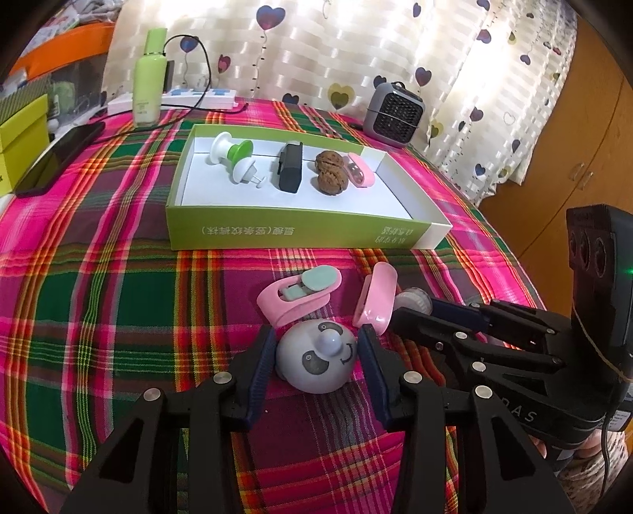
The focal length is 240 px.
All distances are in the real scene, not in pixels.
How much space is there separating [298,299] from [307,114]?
458mm

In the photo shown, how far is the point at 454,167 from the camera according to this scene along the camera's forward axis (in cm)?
81.6

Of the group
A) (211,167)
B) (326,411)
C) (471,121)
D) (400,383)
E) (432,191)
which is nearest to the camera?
(400,383)

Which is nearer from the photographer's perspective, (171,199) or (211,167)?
(171,199)

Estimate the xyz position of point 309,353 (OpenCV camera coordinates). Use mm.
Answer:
(-3, 39, 107)

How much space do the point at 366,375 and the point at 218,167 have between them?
21.8 cm

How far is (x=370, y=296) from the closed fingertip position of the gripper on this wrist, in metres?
0.04

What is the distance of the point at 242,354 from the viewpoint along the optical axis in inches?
3.61

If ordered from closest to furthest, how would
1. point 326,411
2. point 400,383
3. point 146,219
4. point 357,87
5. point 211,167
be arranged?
point 400,383, point 326,411, point 146,219, point 211,167, point 357,87

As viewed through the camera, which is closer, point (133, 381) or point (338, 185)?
point (133, 381)

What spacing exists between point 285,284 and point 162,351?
0.08 meters

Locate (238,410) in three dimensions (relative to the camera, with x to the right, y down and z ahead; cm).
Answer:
(-2.5, 4.5, 6.6)

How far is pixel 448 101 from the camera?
535mm

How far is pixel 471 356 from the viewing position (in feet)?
0.32

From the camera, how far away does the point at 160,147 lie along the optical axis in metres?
0.21

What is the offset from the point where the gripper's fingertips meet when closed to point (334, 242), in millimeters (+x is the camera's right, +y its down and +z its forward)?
(14, -55, 48)

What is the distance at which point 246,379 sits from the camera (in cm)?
7.7

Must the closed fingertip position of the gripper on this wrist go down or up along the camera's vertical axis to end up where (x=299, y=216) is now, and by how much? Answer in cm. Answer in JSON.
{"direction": "up", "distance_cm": 6.7}

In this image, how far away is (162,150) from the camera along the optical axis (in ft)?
0.68

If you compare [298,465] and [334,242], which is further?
[334,242]

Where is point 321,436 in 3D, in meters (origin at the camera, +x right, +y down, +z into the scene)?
(0.003, 0.083, 0.100)

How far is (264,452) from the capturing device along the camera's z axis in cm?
8.7

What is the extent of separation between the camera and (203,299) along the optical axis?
12.7 cm

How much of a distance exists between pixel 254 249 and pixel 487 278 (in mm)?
263

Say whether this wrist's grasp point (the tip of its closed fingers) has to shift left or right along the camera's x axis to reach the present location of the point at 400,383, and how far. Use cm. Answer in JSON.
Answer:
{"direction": "right", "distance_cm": 2.9}

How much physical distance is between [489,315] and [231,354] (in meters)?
0.16

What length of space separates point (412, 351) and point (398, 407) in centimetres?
8.9
